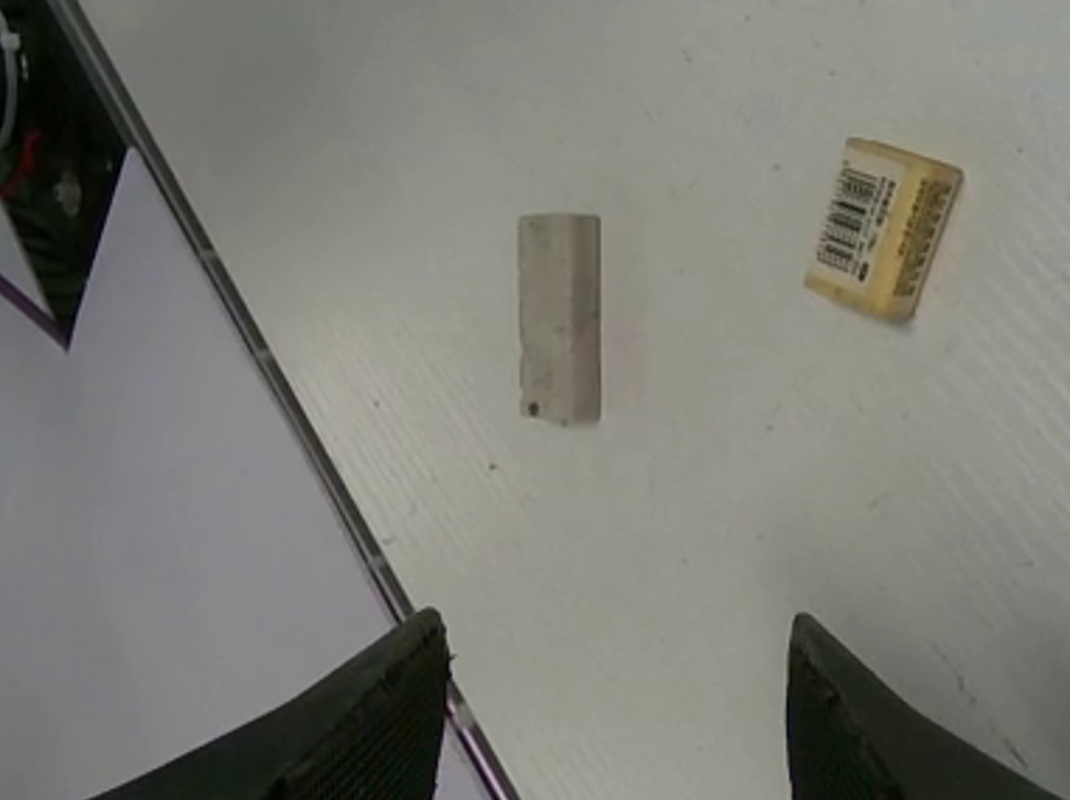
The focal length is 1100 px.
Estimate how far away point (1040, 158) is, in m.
0.213
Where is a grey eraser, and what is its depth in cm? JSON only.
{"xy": [557, 245], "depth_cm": 28.7}
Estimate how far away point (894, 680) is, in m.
0.251
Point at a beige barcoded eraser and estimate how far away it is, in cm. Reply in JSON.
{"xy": [894, 197], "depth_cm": 22.0}
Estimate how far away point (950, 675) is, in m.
0.241
